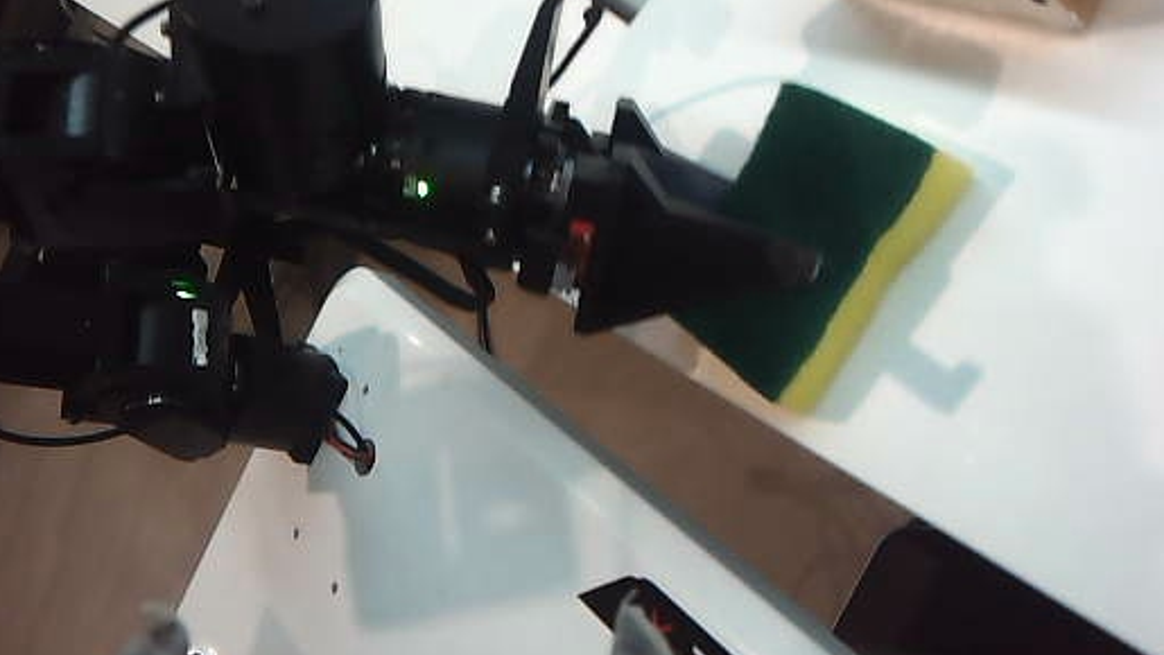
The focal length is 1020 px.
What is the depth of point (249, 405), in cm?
55.0
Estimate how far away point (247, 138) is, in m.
0.32
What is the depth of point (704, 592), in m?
0.39
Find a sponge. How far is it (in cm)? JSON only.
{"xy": [835, 181], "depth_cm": 35.8}
